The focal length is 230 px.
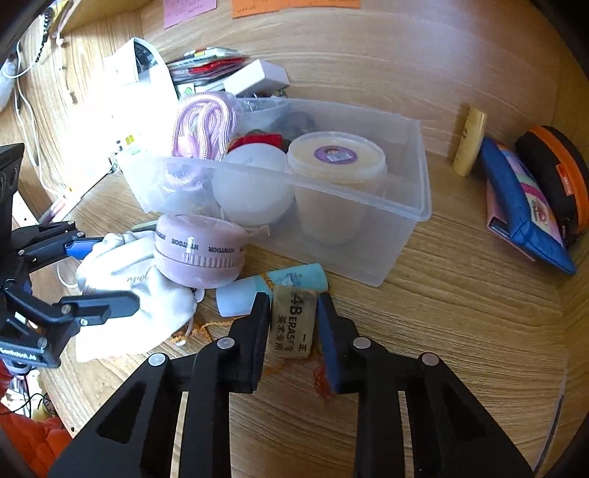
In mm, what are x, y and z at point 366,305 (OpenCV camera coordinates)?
(50, 40, 144)

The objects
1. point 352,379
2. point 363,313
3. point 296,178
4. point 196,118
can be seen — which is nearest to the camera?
point 352,379

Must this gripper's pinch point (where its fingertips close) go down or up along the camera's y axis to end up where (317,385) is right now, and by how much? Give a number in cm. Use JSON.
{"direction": "down", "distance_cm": 4.4}

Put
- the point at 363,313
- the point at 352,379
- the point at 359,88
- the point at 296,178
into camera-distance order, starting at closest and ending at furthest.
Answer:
1. the point at 352,379
2. the point at 296,178
3. the point at 363,313
4. the point at 359,88

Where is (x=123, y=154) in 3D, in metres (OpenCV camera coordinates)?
(-0.161, -0.087, 0.162)

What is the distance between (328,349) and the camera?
85 mm

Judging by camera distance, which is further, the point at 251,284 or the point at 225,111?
the point at 225,111

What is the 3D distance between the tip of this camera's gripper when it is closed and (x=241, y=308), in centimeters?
3.3

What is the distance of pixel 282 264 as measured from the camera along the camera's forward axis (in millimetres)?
170

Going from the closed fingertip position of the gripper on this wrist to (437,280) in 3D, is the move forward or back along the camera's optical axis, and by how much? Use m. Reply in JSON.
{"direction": "forward", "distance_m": 0.020}

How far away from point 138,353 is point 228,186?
5.07 inches

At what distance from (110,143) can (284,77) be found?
39.4 cm

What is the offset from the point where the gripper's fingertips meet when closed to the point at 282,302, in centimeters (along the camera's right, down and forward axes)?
(-0.6, -0.6, -1.0)

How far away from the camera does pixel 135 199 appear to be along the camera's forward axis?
0.246m

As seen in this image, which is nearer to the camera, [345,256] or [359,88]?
[345,256]

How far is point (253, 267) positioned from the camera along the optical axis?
16.9cm

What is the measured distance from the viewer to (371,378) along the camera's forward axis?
0.197ft

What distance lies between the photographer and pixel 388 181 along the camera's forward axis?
0.232 m

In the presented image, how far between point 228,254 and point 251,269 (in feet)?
0.149

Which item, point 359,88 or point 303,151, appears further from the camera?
point 359,88

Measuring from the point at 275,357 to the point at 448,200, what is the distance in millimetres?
238

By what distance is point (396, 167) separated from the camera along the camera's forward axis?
0.229 meters

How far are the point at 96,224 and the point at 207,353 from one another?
0.284 m

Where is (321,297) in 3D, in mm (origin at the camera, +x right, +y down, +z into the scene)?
(16, 28, 116)

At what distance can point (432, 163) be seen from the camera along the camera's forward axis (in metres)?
0.265

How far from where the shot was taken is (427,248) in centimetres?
17.1

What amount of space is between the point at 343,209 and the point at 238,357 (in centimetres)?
8.3
